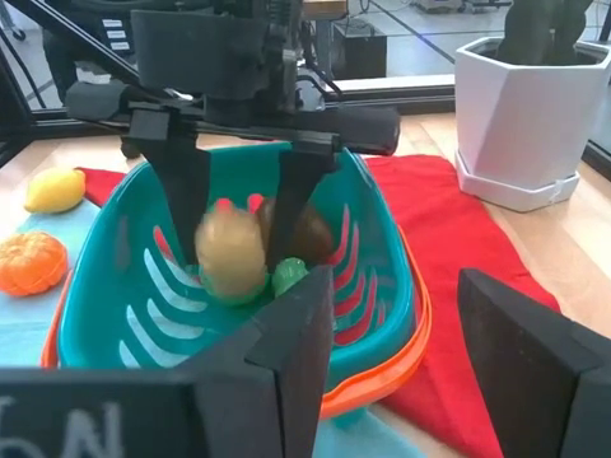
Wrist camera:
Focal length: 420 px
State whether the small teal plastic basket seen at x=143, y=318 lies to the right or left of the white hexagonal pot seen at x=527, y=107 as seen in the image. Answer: left
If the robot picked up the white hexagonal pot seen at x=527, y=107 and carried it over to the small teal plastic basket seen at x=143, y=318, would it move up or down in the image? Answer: down
